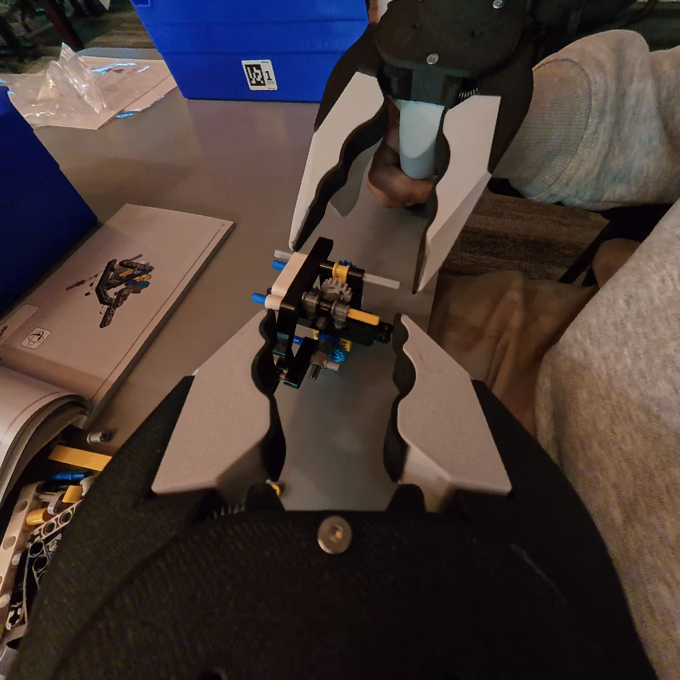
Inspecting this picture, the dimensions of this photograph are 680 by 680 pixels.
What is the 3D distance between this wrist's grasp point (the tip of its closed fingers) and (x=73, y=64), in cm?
59.2

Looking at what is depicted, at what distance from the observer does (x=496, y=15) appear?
0.14m

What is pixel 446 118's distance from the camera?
14.5 cm

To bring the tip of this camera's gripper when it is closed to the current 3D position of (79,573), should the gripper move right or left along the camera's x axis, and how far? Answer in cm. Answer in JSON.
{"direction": "left", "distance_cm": 4.4}

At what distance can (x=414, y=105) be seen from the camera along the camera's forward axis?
0.17 meters

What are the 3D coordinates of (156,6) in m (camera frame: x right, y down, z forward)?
(-0.213, -0.385, 0.330)

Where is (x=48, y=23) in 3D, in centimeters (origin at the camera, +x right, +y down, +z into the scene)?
(-315.4, -342.6, 308.5)

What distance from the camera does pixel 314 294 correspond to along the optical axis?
5.69 inches

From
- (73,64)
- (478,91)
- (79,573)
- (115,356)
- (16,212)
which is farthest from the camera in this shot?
(73,64)

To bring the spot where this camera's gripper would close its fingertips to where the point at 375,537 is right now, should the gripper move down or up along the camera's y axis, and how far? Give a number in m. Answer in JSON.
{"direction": "down", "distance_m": 0.049}

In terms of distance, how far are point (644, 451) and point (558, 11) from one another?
1554mm

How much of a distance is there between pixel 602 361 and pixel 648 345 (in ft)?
0.06

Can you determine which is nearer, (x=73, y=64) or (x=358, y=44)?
(x=358, y=44)

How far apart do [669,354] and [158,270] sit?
1.076 ft

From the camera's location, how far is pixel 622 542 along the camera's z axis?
0.11 m

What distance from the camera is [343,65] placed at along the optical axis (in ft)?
0.52

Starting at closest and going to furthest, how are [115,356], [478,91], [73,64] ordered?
[478,91] < [115,356] < [73,64]

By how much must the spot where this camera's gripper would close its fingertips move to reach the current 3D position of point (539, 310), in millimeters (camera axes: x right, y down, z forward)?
(167, -10, 86)

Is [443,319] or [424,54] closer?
[424,54]

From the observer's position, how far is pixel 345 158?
158mm

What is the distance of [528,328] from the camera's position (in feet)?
0.75

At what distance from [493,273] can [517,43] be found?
0.564ft

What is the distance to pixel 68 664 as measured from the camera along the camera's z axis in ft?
0.12

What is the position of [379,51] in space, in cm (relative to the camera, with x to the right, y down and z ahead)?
(2.1, -15.5, 15.3)

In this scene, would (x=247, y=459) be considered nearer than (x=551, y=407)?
Yes

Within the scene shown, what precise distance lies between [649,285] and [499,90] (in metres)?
0.12

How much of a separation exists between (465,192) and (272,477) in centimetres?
14.6
